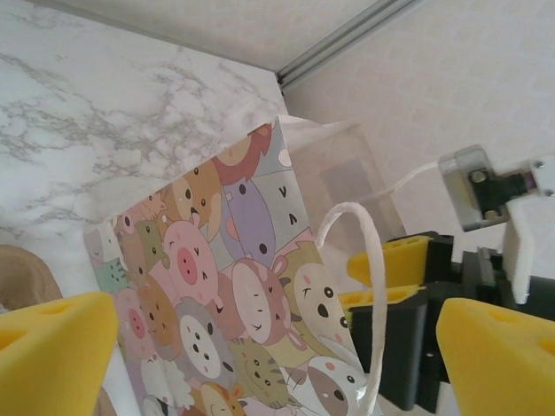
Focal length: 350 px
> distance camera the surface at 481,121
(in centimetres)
That's 59.8 centimetres.
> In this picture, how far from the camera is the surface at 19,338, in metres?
Somewhere near 0.070 metres.
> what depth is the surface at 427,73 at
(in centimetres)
Looks like 63.7 centimetres.
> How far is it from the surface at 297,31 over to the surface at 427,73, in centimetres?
roughly 25.6 centimetres
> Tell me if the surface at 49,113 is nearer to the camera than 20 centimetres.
No
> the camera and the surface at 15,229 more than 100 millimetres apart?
Yes
